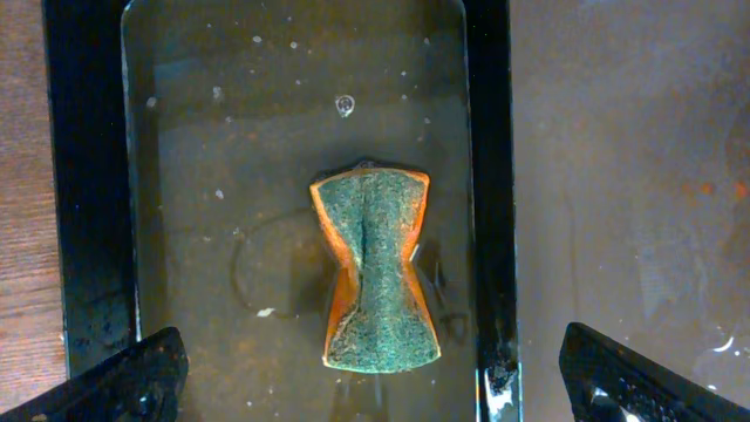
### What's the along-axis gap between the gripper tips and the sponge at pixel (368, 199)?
8.2 cm

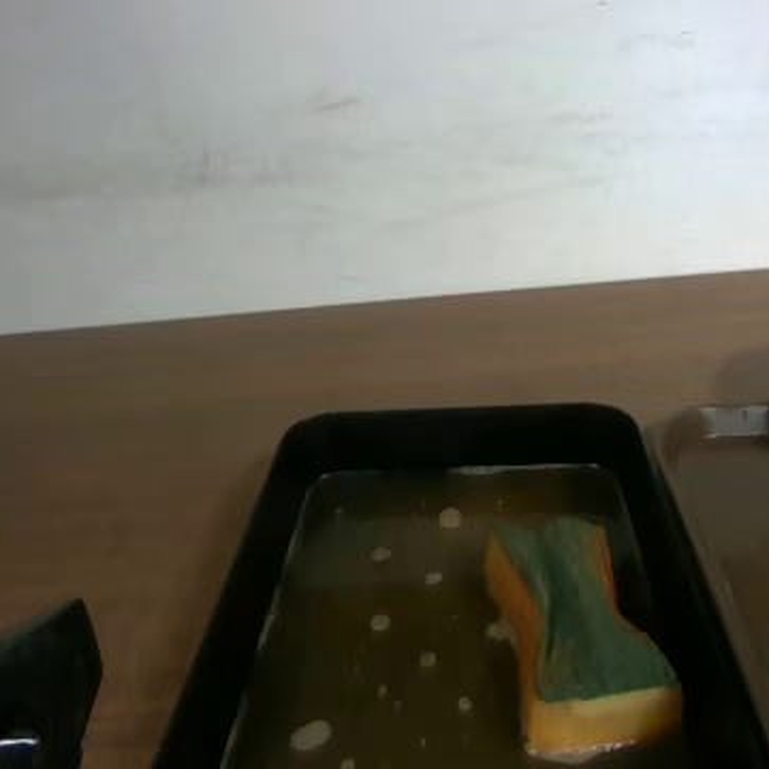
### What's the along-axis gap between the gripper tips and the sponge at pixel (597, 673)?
10.6 cm

